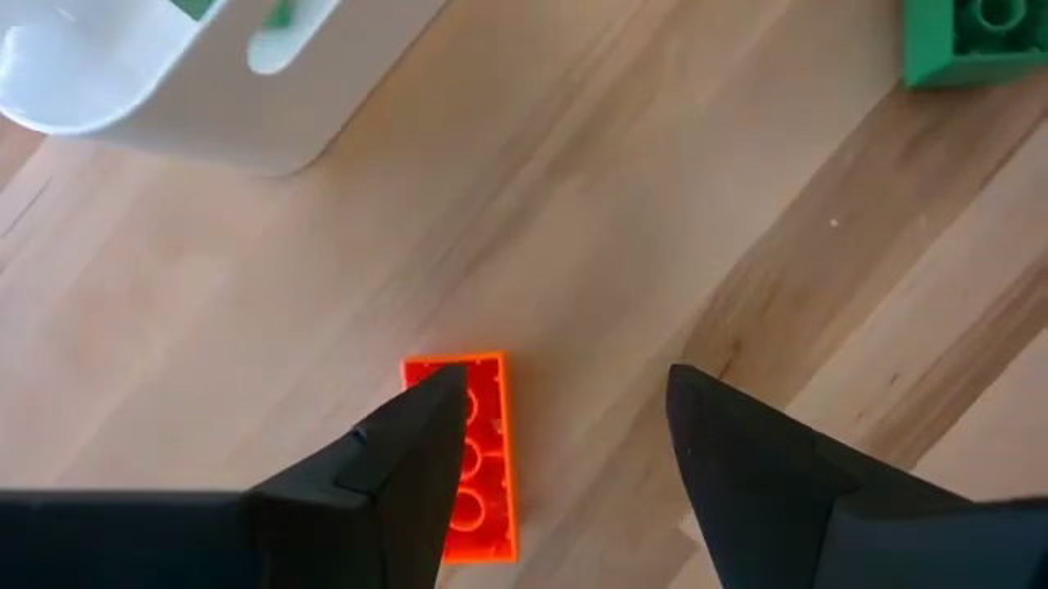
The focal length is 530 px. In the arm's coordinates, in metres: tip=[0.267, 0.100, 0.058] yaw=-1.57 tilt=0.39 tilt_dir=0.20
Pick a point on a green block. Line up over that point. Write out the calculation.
Green block: pixel (976, 40)
Where the gripper would land: (575, 362)
Gap right in the image ≈ 0.117 m
Gap up in the image ≈ 0.097 m
Image right, in the arm's axes = (cos(yaw), sin(yaw)) = (cos(-1.57), sin(-1.57)) = (0.001, -1.000)
Image up, in the arm's axes = (-sin(yaw), cos(yaw)) = (1.000, 0.001)
Move = gap right · image right + gap up · image up = 0.117 · (0.001, -1.000) + 0.097 · (1.000, 0.001) = (0.097, -0.117) m
Goal = tip + move = (0.267, 0.100) + (0.097, -0.117) = (0.364, -0.017) m
Distance to move = √(0.097² + (-0.117)²) = 0.152 m
Already lined up (within 0.02 m)? 0.152 ≥ 0.02, so no
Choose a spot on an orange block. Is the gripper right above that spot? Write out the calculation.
Orange block: pixel (482, 534)
Where the gripper would land: (575, 362)
Gap right in the image ≈ -0.029 m
Gap up in the image ≈ -0.051 m
Image right, in the arm's axes = (cos(yaw), sin(yaw)) = (cos(-1.57), sin(-1.57)) = (0.001, -1.000)
Image up, in the arm's axes = (-sin(yaw), cos(yaw)) = (1.000, 0.001)
Move = gap right · image right + gap up · image up = -0.029 · (0.001, -1.000) + (-0.051) · (1.000, 0.001) = (-0.051, 0.029) m
Goal = tip + move = (0.267, 0.100) + (-0.051, 0.029) = (0.216, 0.129) m
Distance to move = √((-0.051)² + 0.029²) = 0.059 m
Lined up (within 0.02 m)? 0.059 ≥ 0.02, so no
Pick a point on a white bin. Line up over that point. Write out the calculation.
White bin: pixel (213, 89)
Where the gripper would land: (575, 362)
Gap right in the image ≈ -0.084 m
Gap up in the image ≈ 0.069 m
Image right, in the arm's axes = (cos(yaw), sin(yaw)) = (cos(-1.57), sin(-1.57)) = (0.001, -1.000)
Image up, in the arm's axes = (-sin(yaw), cos(yaw)) = (1.000, 0.001)
Move = gap right · image right + gap up · image up = -0.084 · (0.001, -1.000) + 0.069 · (1.000, 0.001) = (0.069, 0.084) m
Goal = tip + move = (0.267, 0.100) + (0.069, 0.084) = (0.336, 0.184) m
Distance to move = √(0.069² + 0.084²) = 0.109 m
Already lined up (within 0.02 m)? 0.109 ≥ 0.02, so no
